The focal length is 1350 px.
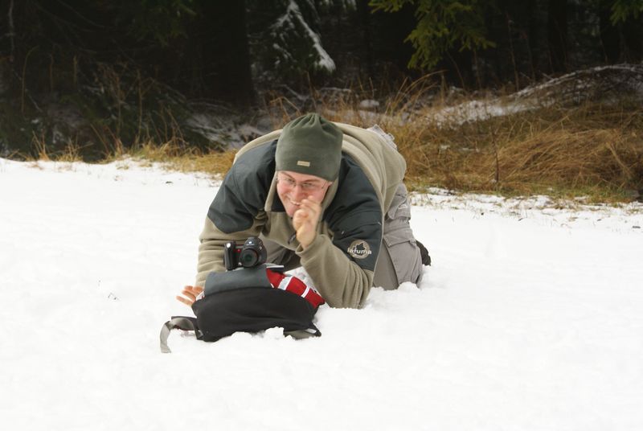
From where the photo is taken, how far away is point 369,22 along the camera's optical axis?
22.8m

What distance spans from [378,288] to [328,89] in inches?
543

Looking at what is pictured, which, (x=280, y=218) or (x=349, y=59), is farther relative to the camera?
(x=349, y=59)

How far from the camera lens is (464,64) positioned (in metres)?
20.2

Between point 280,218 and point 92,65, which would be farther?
point 92,65

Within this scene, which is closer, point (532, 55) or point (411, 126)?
point (411, 126)

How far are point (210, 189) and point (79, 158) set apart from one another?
3.69m

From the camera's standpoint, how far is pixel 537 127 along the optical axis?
46.8 feet

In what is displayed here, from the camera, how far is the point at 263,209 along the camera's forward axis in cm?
524

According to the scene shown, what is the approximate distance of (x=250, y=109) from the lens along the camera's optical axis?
19.8 meters

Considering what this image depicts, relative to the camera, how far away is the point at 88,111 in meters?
16.7

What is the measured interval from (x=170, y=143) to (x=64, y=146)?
130 cm

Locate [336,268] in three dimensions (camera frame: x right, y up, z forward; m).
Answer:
(0.05, -0.19, 4.81)

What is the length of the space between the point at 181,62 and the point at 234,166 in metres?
14.6

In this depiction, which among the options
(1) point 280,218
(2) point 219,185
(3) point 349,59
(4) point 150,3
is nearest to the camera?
(1) point 280,218

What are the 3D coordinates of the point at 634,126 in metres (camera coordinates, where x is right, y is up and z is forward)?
(3.16, 0.90, 13.62)

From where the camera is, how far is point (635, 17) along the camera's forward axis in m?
13.5

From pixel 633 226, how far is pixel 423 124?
17.9 feet

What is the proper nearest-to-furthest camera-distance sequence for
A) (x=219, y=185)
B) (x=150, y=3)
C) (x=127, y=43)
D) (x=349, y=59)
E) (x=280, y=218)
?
(x=280, y=218) → (x=219, y=185) → (x=150, y=3) → (x=127, y=43) → (x=349, y=59)

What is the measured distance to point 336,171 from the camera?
4.84 metres

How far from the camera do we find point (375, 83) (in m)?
21.2

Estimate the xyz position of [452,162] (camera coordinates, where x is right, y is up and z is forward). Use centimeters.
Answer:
(127, 52, 1307)

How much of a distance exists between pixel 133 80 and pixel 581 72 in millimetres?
6174
